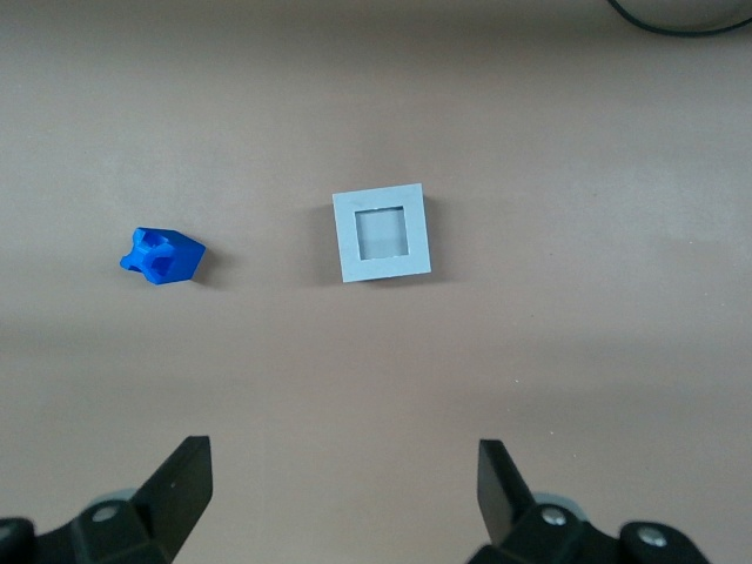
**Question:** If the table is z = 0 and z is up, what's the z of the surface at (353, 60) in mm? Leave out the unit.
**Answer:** 0

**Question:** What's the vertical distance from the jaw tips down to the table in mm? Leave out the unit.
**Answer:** 390

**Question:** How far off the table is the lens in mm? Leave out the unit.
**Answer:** 540

